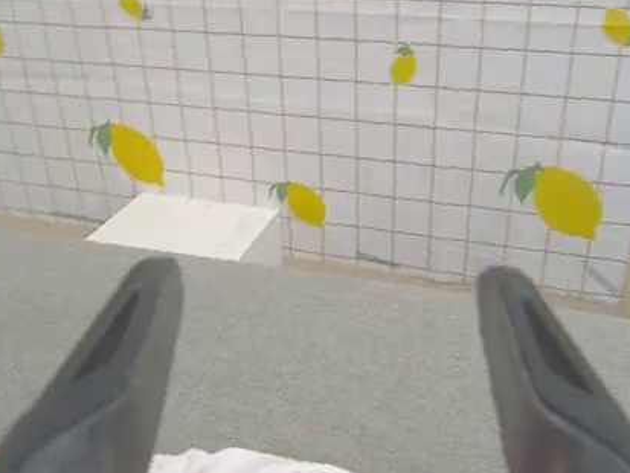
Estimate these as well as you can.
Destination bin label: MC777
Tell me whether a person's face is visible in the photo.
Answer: No, no face is visible.
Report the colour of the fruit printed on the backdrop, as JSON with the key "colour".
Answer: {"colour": "yellow"}
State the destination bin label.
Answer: The destination bin label is MC777.
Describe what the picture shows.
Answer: Two blurry dark gripper fingers reach over a grey surface with a white box-like object at the back and some white material at the front, before a white grid-patterned backdrop printed with lemons.
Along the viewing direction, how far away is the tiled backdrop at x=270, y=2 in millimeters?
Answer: 898 mm
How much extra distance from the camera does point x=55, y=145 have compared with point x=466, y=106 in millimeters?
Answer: 236 mm
